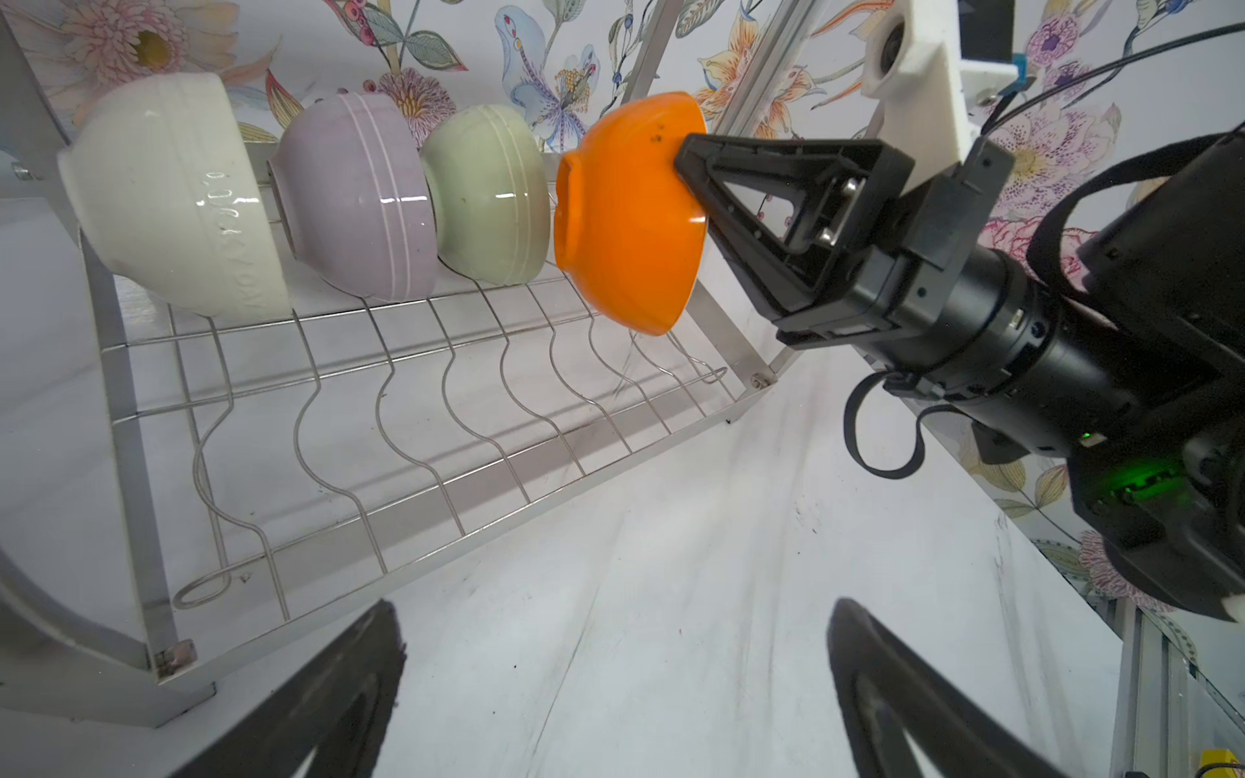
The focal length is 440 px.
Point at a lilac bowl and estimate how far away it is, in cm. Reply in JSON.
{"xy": [347, 171], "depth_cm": 22.2}
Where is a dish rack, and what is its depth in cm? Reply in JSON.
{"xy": [331, 458], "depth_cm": 26.1}
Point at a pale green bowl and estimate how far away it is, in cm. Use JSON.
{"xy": [477, 155], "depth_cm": 26.6}
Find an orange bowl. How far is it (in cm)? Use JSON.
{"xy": [629, 217], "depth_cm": 19.7}
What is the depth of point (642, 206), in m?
0.195
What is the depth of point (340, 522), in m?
0.244
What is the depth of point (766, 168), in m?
0.186
